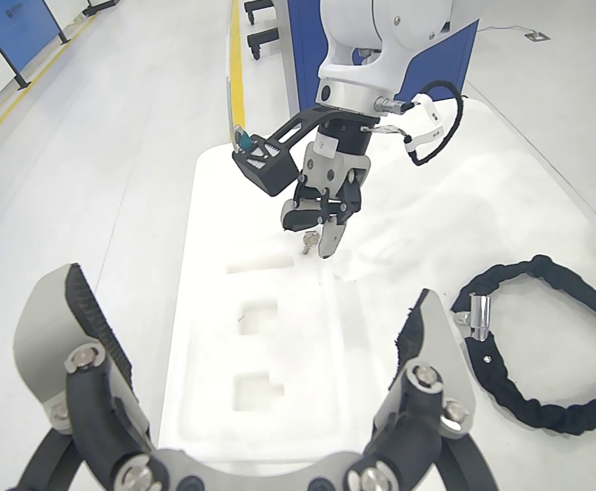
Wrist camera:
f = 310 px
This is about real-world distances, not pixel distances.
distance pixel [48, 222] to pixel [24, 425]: 3.8 feet
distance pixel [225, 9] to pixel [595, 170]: 12.2 feet
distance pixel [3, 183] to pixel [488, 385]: 9.6 feet
